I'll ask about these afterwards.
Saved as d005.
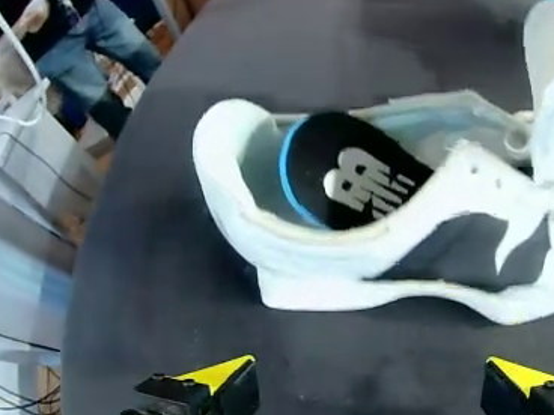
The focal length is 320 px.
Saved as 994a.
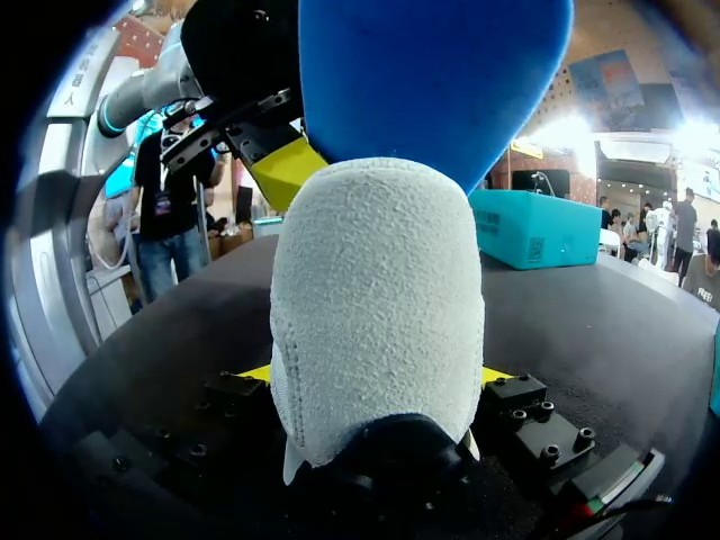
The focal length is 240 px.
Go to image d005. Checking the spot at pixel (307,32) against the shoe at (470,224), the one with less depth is the shoe at (470,224).
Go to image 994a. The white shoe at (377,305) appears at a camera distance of 6cm.
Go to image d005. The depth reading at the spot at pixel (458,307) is 17cm.
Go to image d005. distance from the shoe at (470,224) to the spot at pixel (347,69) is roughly 25cm
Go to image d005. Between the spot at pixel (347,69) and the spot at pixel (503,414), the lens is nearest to the spot at pixel (503,414).
